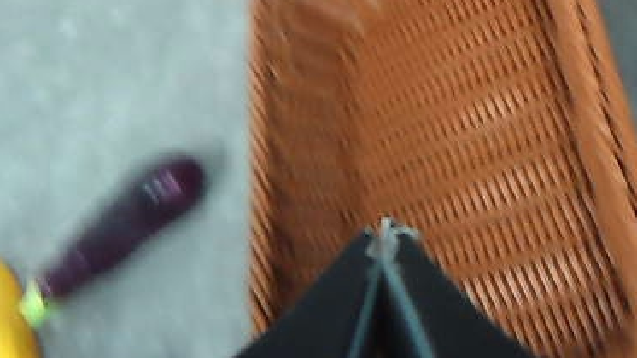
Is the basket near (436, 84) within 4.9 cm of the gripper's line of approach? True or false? False.
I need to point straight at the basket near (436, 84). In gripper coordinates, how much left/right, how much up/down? 2.4 cm right, then 6.9 cm down.
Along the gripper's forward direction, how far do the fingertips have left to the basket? 27.9 cm.
